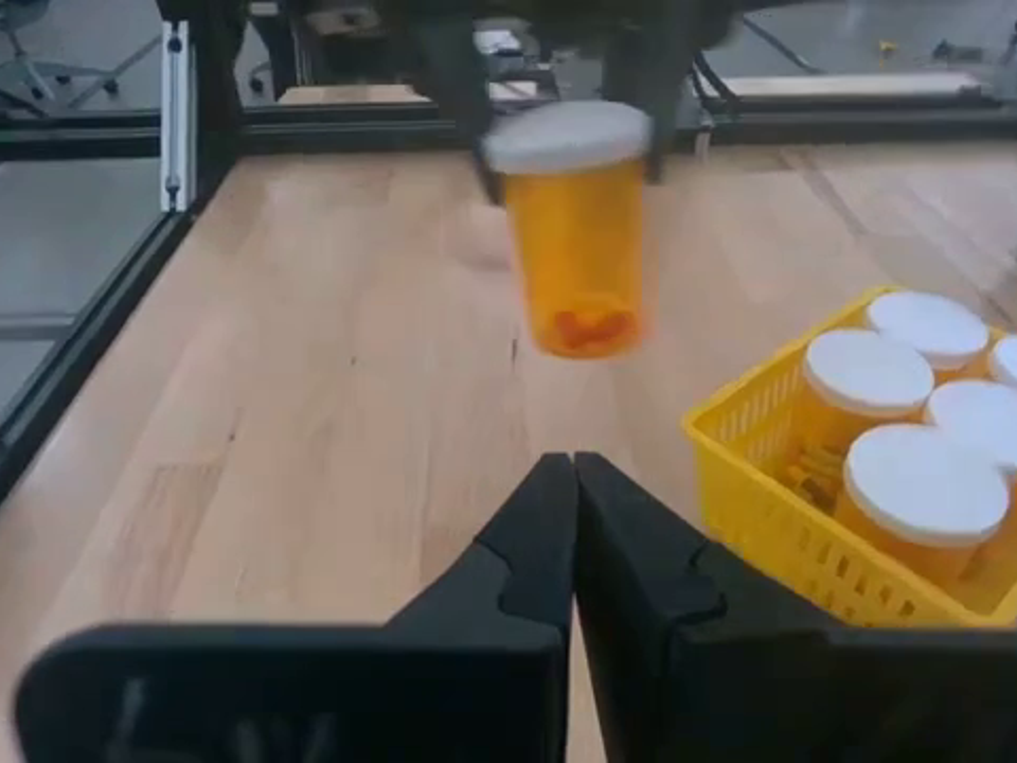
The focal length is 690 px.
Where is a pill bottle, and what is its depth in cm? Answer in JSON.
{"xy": [564, 151], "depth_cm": 18.8}
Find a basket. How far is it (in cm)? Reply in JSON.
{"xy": [782, 533], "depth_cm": 24.6}
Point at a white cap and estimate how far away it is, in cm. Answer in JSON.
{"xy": [922, 486], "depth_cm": 21.6}
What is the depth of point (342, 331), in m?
0.40
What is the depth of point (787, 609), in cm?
6.0
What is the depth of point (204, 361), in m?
0.38
